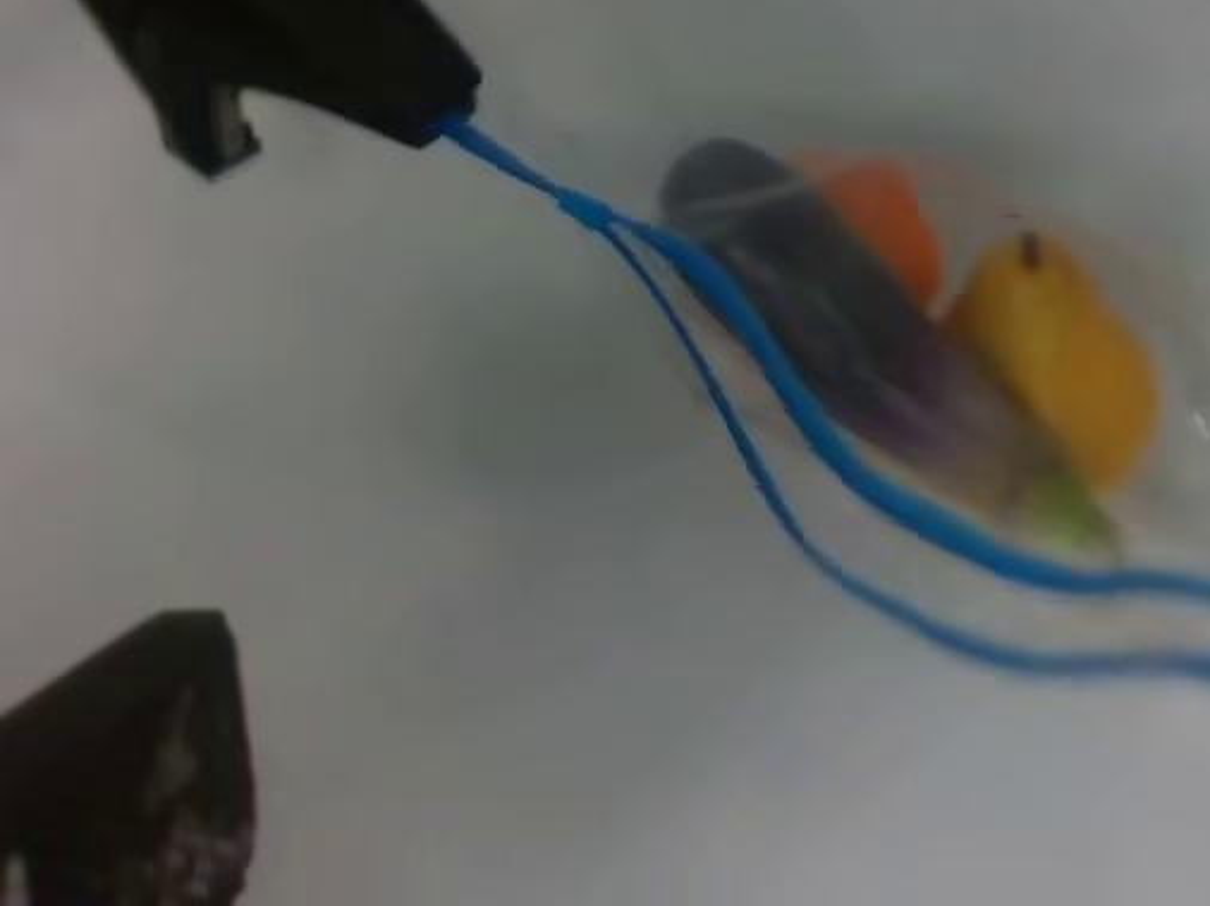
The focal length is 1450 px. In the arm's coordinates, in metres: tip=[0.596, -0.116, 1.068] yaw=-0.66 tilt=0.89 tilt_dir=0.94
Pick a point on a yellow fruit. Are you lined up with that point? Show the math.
Yellow fruit: at (1053, 359)
Where the gripper would land if lowered vertically: below the picture
Error right in the picture ≈ 0.083 m
Error up in the picture ≈ 0.170 m
Picture right, in the arm's axes = (cos(yaw), sin(yaw)) = (cos(-0.66), sin(-0.66)) = (0.790, -0.613)
Picture up, in the arm's axes = (-sin(yaw), cos(yaw)) = (0.613, 0.790)
Move = error right · picture right + error up · picture up = 0.083 · (0.790, -0.613) + 0.170 · (0.613, 0.790) = (0.170, 0.083) m
New position = tip + move = (0.596, -0.116) + (0.170, 0.083) = (0.766, -0.033) m
Length of the move = √(0.170² + 0.083²) = 0.189 m
Lined up (within 0.02 m)? 0.189 ≥ 0.02, so no
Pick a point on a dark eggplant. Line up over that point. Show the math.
Dark eggplant: at (814, 297)
Where the gripper would land if lowered vertically: below the picture
Error right in the picture ≈ 0.012 m
Error up in the picture ≈ 0.192 m
Picture right, in the arm's axes = (cos(yaw), sin(yaw)) = (cos(-0.66), sin(-0.66)) = (0.790, -0.613)
Picture up, in the arm's axes = (-sin(yaw), cos(yaw)) = (0.613, 0.790)
Move = error right · picture right + error up · picture up = 0.012 · (0.790, -0.613) + 0.192 · (0.613, 0.790) = (0.127, 0.144) m
New position = tip + move = (0.596, -0.116) + (0.127, 0.144) = (0.723, 0.028) m
Length of the move = √(0.127² + 0.144²) = 0.192 m
Lined up before the move (within 0.02 m)? 0.192 ≥ 0.02, so no
